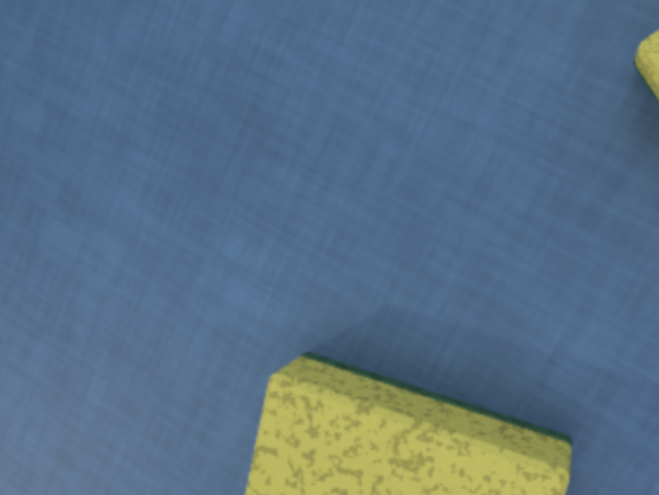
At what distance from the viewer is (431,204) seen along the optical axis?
250 millimetres

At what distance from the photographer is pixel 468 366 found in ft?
0.828

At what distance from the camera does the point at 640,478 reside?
23.7 cm

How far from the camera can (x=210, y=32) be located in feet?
0.886

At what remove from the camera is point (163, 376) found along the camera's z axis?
29.4 centimetres

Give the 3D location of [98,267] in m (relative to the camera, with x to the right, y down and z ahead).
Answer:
(-0.090, 0.008, 0.298)

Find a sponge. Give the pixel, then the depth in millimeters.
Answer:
(405, 494), 232 millimeters

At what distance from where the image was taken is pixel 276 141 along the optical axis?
0.266 metres

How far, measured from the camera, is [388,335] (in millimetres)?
261

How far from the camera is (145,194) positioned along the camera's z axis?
287 millimetres
